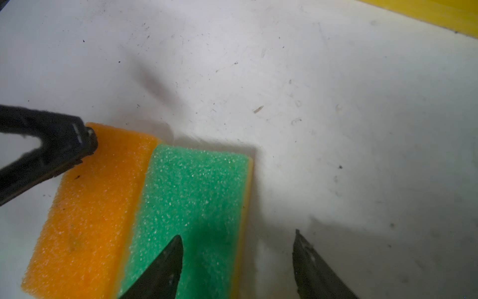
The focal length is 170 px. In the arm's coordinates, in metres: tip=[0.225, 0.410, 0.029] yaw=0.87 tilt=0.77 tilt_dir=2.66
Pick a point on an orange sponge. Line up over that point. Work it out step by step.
Orange sponge: pixel (85, 197)
Going straight down, the gripper lands at: (237, 241)
Gap right in the picture: about -0.112 m
Gap up in the picture: about 0.024 m
Picture right, in the arm's axes = (cos(yaw), sin(yaw)) = (cos(0.87), sin(0.87)) = (0.645, 0.764)
Picture up, in the arm's axes = (-sin(yaw), cos(yaw)) = (-0.764, 0.645)
Move = gap right * picture right + gap up * picture up = -0.112 * (0.645, 0.764) + 0.024 * (-0.764, 0.645) = (-0.091, -0.070) m
New position = tip + move = (0.225, 0.410) + (-0.091, -0.070) = (0.134, 0.340) m
Length of the move = sqrt((-0.091)^2 + (-0.070)^2) = 0.115 m
Lined up before moving (within 0.02 m)? 0.115 >= 0.02, so no
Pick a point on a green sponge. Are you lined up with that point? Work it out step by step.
Green sponge: pixel (197, 186)
Going straight down, the gripper lands at: (237, 241)
Gap right in the picture: about -0.026 m
Gap up in the picture: about 0.029 m
Picture right, in the arm's axes = (cos(yaw), sin(yaw)) = (cos(0.87), sin(0.87)) = (0.645, 0.764)
Picture up, in the arm's axes = (-sin(yaw), cos(yaw)) = (-0.764, 0.645)
Move = gap right * picture right + gap up * picture up = -0.026 * (0.645, 0.764) + 0.029 * (-0.764, 0.645) = (-0.039, -0.001) m
New position = tip + move = (0.225, 0.410) + (-0.039, -0.001) = (0.186, 0.409) m
Length of the move = sqrt((-0.039)^2 + (-0.001)^2) = 0.039 m
Lined up (within 0.02 m)? 0.039 >= 0.02, so no
